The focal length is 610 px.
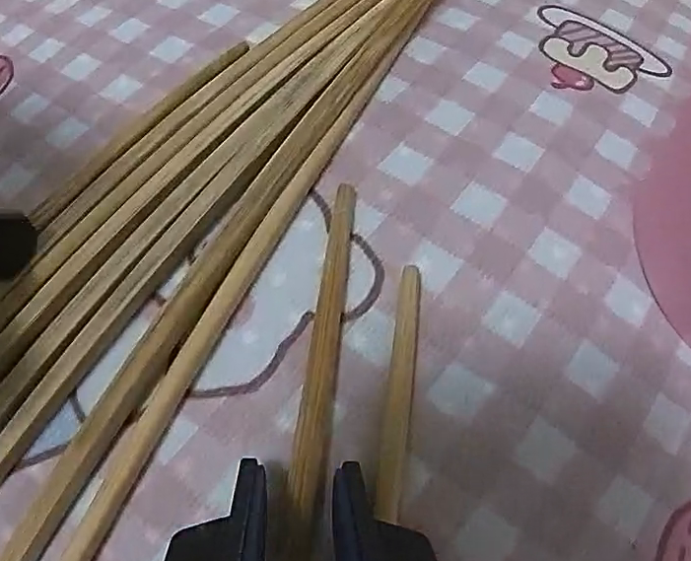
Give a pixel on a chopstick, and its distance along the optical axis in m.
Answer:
[313, 377], 0.135 m

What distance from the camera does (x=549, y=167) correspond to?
0.169m

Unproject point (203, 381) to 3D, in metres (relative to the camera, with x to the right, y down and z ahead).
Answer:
(-0.033, 0.023, 0.137)

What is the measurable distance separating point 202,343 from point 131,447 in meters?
0.029

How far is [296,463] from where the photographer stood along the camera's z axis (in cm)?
12.6

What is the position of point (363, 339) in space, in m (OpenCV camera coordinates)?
(0.004, 0.014, 0.143)

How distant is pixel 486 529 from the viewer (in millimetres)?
120

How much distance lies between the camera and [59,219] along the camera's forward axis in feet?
0.517

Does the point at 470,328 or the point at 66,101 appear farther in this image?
the point at 66,101

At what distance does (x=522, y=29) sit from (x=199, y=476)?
0.183m

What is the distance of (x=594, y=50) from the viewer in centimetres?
19.9

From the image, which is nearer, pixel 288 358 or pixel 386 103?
pixel 288 358

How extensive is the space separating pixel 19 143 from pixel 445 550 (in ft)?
0.574

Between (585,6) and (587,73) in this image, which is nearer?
(587,73)

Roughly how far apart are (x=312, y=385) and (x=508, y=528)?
5.4 cm

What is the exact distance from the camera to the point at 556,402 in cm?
13.5

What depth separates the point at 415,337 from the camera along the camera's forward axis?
0.466ft

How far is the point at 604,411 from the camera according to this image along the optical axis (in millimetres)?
133
